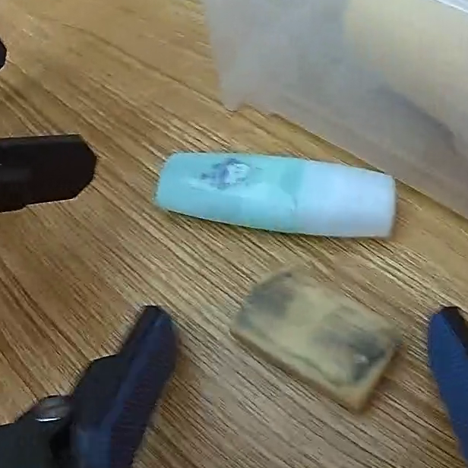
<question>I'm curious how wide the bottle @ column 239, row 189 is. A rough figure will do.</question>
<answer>2 centimeters, roughly.</answer>
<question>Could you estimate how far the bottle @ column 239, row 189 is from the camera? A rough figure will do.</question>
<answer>Approximately 13 centimeters.</answer>
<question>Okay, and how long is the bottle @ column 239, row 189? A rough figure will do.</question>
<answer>Around 7 centimeters, longest side.</answer>
